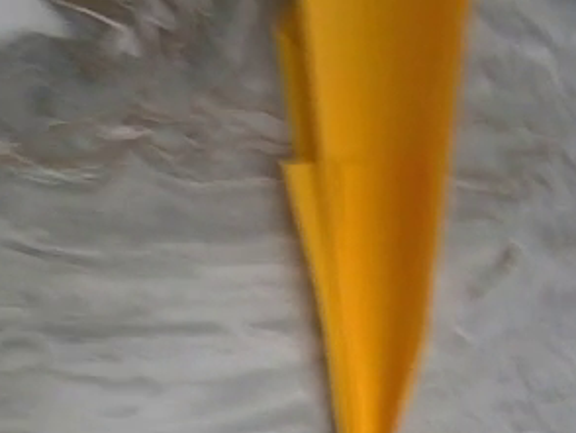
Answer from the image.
distance camera to point (492, 126): 24.4cm
point (349, 81) distance from viewpoint: 21.2cm
point (404, 302) depth (from camera): 20.4cm
depth of point (222, 300): 18.6cm
